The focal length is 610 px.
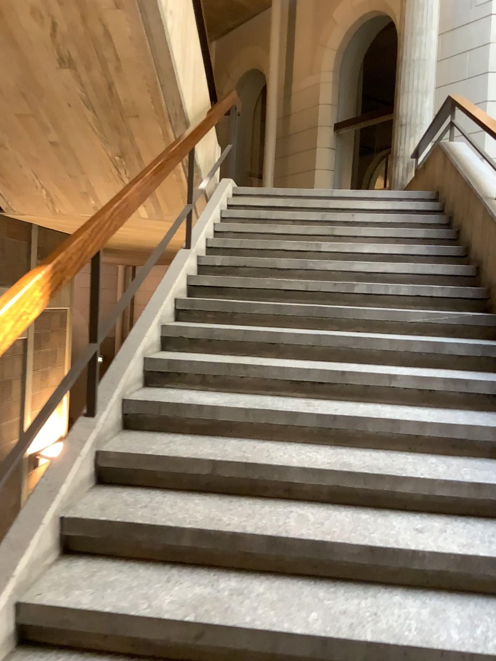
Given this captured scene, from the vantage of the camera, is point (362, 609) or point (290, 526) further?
point (290, 526)

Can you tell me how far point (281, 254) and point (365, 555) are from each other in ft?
8.96

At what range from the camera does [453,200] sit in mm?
4804

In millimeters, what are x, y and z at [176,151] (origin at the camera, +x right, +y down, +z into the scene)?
(-402, -1002, 3383)

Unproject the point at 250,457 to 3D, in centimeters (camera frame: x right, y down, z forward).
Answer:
(1, 52, 250)

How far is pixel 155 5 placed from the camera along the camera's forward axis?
3965mm

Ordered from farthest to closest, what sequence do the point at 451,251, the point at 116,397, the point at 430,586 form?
the point at 451,251 → the point at 116,397 → the point at 430,586

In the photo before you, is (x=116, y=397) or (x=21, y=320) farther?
(x=116, y=397)

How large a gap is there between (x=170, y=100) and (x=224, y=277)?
1465 millimetres

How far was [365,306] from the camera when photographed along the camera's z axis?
3709 mm

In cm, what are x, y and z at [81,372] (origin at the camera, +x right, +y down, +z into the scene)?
(-69, 17, 253)

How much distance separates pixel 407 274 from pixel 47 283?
269 cm

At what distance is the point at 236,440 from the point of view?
2.66m

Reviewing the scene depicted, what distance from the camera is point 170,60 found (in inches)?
168

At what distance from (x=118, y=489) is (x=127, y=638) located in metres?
0.67

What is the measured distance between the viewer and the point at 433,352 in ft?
10.5

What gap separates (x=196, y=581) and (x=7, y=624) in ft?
1.90

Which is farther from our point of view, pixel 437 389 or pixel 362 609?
pixel 437 389

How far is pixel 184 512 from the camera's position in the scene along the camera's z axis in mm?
2235

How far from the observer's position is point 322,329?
3482 mm

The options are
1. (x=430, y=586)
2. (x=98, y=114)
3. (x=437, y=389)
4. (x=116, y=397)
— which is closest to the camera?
(x=430, y=586)

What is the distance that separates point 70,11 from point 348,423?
3.15 m

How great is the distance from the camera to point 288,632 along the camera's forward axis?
1.80 m
